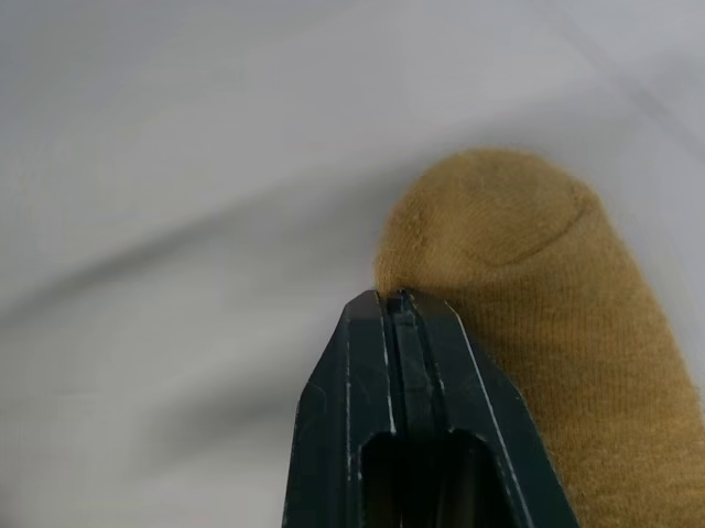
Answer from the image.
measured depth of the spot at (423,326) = 2.8 inches.
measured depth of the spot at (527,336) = 3.6 inches.
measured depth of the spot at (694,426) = 3.3 inches.
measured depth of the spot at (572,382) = 3.5 inches.
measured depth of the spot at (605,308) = 3.6 inches.
